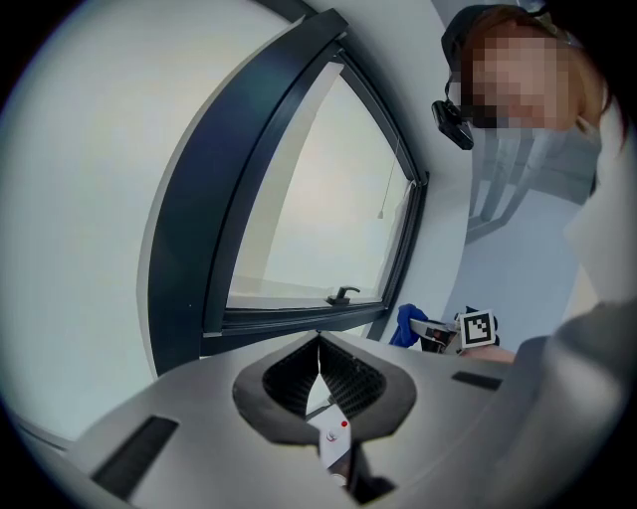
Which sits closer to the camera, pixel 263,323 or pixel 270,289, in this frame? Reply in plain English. The closer one is pixel 263,323.
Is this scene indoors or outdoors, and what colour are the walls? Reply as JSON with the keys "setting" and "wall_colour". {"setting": "indoors", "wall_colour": "white"}
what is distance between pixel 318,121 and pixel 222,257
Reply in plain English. Around 41.5 centimeters.
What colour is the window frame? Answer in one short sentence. The window frame is dark, a blackish blue-grey.
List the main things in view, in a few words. Window, gripper, person wearing headgear, square black-and-white marker
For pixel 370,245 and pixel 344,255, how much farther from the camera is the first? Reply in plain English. That's about 10.4 centimeters.
